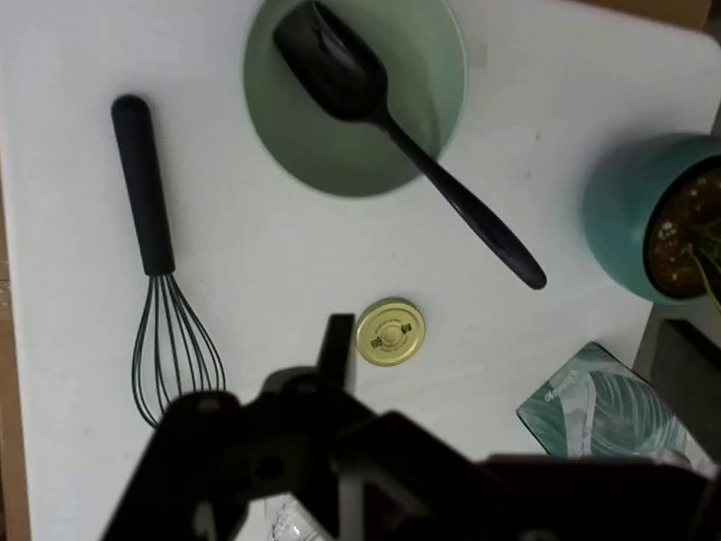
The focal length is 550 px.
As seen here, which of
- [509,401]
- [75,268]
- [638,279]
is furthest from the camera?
[509,401]

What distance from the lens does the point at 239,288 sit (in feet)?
1.513

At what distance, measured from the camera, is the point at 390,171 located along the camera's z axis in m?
0.398

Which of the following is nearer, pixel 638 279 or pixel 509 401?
pixel 638 279

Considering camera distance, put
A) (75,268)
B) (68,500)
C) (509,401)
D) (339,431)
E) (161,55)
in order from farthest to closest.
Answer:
1. (509,401)
2. (68,500)
3. (75,268)
4. (161,55)
5. (339,431)

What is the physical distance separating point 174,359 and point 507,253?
284mm

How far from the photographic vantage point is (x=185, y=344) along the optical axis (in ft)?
1.524

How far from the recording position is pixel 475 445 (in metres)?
0.601

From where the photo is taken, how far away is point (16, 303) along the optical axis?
41.9 cm

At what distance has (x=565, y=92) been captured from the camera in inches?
18.39

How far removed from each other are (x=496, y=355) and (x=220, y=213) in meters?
0.308

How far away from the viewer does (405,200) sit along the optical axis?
0.469m

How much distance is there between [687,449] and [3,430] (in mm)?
590

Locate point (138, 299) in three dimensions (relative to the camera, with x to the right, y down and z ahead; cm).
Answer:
(-16.9, 2.2, 44.1)

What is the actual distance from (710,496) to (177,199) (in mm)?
401

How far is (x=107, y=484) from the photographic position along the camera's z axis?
1.626 ft

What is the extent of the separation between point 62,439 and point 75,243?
6.70 inches

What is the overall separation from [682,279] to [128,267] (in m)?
0.457

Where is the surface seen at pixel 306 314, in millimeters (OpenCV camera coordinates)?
(-47, 38, 486)

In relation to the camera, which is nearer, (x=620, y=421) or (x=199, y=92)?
(x=199, y=92)

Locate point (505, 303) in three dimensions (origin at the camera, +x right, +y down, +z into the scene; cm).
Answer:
(14.5, 3.3, 53.8)

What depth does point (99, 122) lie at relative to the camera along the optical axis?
0.388 m

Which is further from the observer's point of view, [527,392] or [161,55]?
[527,392]
